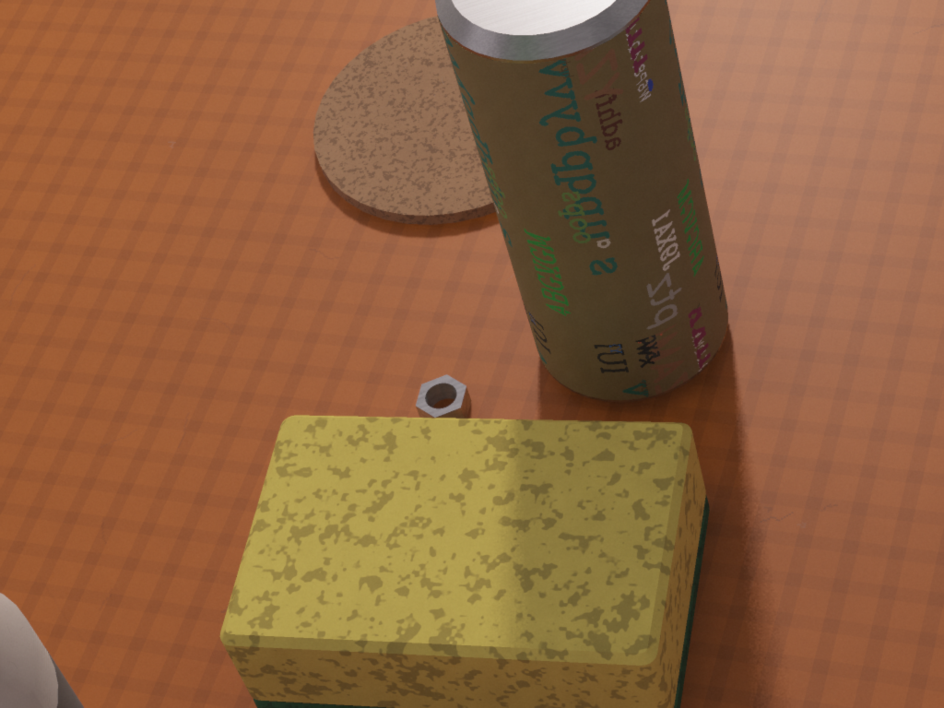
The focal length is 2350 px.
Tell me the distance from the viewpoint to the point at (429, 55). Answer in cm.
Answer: 72.9 centimetres
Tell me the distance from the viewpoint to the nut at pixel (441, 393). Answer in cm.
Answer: 64.2 centimetres
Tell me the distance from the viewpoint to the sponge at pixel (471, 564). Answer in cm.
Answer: 56.3 centimetres
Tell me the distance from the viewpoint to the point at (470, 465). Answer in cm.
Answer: 58.2 centimetres
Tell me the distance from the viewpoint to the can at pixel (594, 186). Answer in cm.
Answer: 56.2 centimetres
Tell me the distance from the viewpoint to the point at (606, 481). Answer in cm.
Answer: 57.0 centimetres
